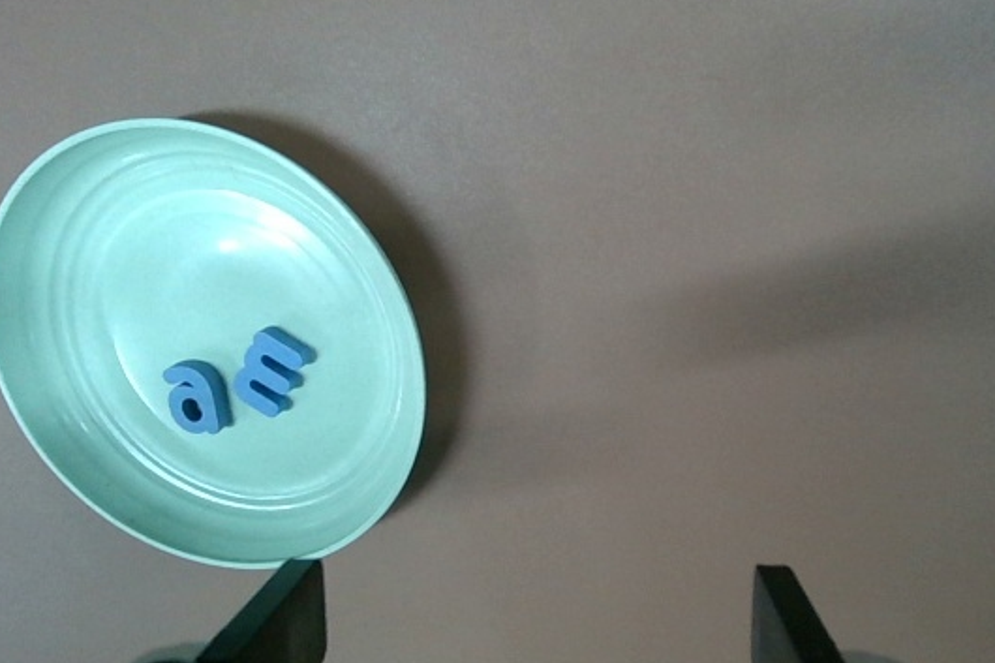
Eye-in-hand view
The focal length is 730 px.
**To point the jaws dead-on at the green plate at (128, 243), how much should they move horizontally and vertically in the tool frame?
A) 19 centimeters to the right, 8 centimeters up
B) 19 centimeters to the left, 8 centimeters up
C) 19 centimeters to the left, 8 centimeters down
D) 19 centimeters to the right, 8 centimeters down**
B

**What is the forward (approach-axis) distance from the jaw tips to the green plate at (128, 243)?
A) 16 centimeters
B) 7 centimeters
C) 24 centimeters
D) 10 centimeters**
A

